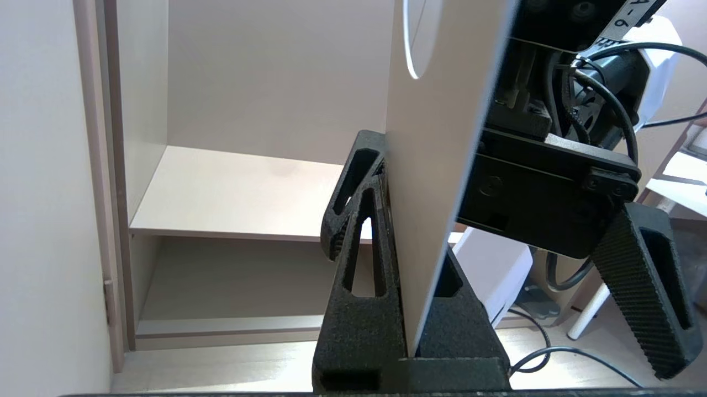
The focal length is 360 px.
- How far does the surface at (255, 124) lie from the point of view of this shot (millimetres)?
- ~1137 mm.
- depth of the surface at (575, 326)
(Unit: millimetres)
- ~1370 mm.
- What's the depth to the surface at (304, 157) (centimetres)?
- ~125.7 cm.
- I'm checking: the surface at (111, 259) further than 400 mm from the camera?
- Yes.
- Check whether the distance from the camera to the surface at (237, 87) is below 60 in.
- Yes.
